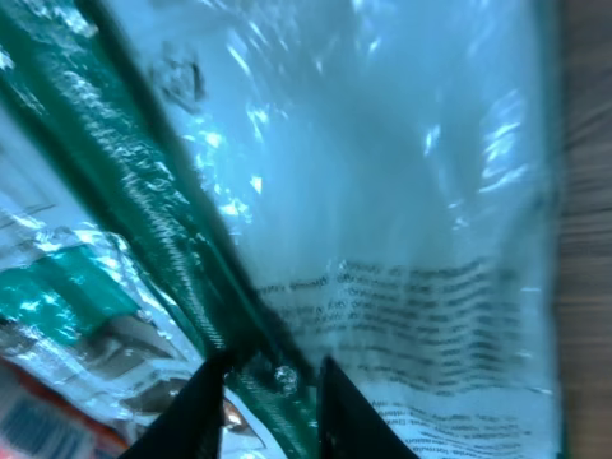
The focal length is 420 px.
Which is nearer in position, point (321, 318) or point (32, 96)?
point (32, 96)

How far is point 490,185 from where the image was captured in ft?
0.234

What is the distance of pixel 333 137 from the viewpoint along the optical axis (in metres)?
0.067

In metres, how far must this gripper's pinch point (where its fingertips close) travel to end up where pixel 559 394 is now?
0.070

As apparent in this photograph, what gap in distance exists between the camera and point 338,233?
0.077m

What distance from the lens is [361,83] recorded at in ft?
0.203

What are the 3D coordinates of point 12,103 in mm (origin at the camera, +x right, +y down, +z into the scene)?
(-51, -22, 67)

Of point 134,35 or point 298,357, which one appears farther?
point 298,357

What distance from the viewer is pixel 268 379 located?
0.332 ft

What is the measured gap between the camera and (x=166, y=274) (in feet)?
0.282

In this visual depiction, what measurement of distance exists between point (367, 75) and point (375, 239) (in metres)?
0.029

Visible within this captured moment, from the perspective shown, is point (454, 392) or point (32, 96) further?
point (454, 392)

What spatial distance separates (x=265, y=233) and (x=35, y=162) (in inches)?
1.81

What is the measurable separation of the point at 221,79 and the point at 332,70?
0.66 inches

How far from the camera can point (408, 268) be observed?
7.9 centimetres

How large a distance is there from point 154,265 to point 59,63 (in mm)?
42

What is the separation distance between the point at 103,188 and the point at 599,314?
102mm

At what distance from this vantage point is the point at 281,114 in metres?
0.065

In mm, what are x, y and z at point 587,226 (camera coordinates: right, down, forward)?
(49, -1, 76)

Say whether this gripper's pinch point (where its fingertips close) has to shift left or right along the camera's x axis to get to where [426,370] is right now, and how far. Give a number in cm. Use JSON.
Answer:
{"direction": "right", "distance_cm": 3.5}

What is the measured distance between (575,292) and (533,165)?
33 millimetres

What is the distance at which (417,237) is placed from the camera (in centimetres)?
7.6

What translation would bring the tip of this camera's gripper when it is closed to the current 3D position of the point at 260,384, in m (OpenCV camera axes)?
(-0.003, 0.004, 0.008)

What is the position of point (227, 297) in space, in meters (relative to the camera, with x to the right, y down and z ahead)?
(-0.017, 0.015, 0.088)
